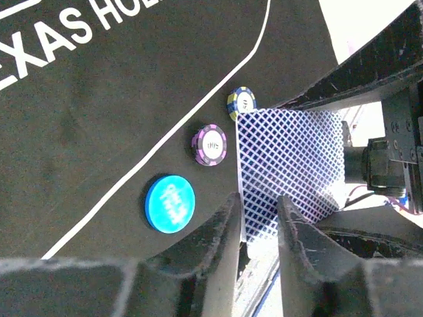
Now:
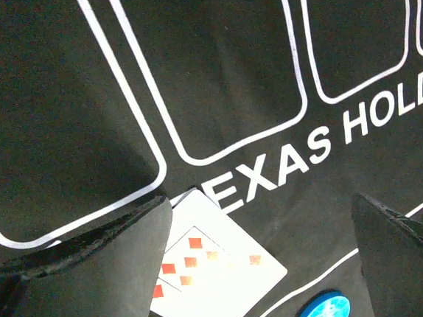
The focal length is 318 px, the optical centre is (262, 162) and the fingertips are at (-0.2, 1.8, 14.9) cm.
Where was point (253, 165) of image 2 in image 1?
[12, 43]
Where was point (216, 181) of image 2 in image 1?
out of view
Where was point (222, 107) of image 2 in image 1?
out of view
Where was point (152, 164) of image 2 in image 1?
out of view
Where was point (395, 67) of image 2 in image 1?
out of view
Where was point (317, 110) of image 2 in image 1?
out of view
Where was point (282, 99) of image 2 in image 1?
out of view
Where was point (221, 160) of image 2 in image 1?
out of view
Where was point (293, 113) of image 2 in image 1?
out of view
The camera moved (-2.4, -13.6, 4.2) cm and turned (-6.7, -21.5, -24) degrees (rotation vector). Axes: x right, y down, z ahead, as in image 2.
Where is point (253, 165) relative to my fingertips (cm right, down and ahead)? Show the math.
Match in image 1: (12, 43)
Lens distortion: small
Corrected for the turn = (12, 43) rotated by (6.7, 21.5, 24) degrees = (220, -38)
Disparity in y = -38 - 165 = -203 px
Pixels from centre = -38 - 162 = -200 px
Depth = (focal length * move down - pixels from centre * move ahead) / disparity = (318 * (-13.6) - (-200) * 4.2) / (-203) = (-4324.8 - (-840)) / (-203) = -3484.8 / (-203) = 17.2 cm
Right of the camera = (x - centre x) * depth / focal length = (253 - 262) * 17.2 / 318 = -0.5 cm
Down from the camera = (y - centre y) * depth / focal length = (165 - 162) * 17.2 / 318 = 0.2 cm
From the fingertips = (right, down, depth) - fingertips = (-0.5, 0.2, 17.2) - (-0.2, 1.8, 14.9) = (-0.3, -1.6, 2.3) cm
Would the fingertips close on that exact spot? no
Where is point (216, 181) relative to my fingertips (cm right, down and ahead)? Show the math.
Match in image 1: out of view, so can't triangulate
Depth by eye: about 16.1 cm
Right of the camera = (x - centre x) * depth / focal length = (216 - 262) * 16.1 / 318 = -2.3 cm
Down from the camera = (y - centre y) * depth / focal length = (181 - 162) * 16.1 / 318 = 1.0 cm
From the fingertips = (right, down, depth) - fingertips = (-2.3, 1.0, 16.1) - (-0.2, 1.8, 14.9) = (-2.1, -0.8, 1.2) cm
Would the fingertips close on that exact spot? maybe
